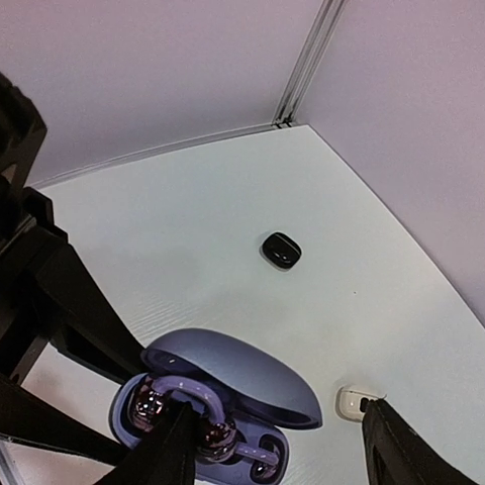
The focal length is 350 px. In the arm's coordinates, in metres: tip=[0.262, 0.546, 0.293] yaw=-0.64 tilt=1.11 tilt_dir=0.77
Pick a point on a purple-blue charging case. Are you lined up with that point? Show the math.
Purple-blue charging case: at (261, 393)
Going straight down, the gripper lands at: (275, 420)
Error right in the image: about -0.005 m
Error up in the image: about 0.007 m
Image right, in the arm's axes = (cos(yaw), sin(yaw)) = (cos(-0.64), sin(-0.64)) = (0.802, -0.597)
Image up, in the arm's axes = (-sin(yaw), cos(yaw)) = (0.597, 0.802)
Move = error right * image right + error up * image up = -0.005 * (0.802, -0.597) + 0.007 * (0.597, 0.802) = (0.000, 0.009) m
Target = tip + move = (0.262, 0.546) + (0.000, 0.009) = (0.262, 0.555) m
Distance to move = sqrt(0.000^2 + 0.009^2) = 0.009 m
Lined up (within 0.02 m)? 0.009 < 0.02, so yes
